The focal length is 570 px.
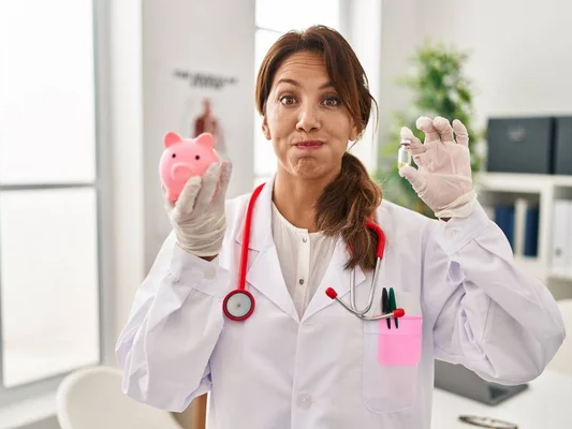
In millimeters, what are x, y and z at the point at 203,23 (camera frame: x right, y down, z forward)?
(-337, -783, 2330)

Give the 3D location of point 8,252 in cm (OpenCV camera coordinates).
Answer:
(-96, 13, 198)

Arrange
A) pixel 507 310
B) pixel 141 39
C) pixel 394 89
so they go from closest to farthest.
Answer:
pixel 507 310, pixel 141 39, pixel 394 89

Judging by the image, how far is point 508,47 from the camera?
325 cm

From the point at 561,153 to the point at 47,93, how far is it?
2317 mm

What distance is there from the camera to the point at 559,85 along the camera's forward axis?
3055mm

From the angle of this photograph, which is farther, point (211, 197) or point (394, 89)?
point (394, 89)

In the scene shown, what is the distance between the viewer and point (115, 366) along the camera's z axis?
228cm

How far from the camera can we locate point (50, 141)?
210 centimetres

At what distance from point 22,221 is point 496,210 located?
2.30 m

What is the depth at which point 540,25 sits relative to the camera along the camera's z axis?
3.12 metres

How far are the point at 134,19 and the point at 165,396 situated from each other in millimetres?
1484

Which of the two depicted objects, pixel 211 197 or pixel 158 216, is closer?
pixel 211 197

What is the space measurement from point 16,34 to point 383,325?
5.33 ft

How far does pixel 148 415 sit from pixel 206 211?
108 centimetres

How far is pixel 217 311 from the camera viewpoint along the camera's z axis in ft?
3.62

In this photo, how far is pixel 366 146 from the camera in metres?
3.44

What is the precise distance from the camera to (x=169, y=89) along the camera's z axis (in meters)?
2.21

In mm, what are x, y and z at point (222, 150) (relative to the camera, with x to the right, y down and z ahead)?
(-272, -274, 2446)

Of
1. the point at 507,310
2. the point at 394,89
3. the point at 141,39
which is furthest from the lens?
the point at 394,89

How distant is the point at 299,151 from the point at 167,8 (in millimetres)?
1303

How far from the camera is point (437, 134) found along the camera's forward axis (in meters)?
1.09

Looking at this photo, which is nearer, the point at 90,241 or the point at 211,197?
the point at 211,197
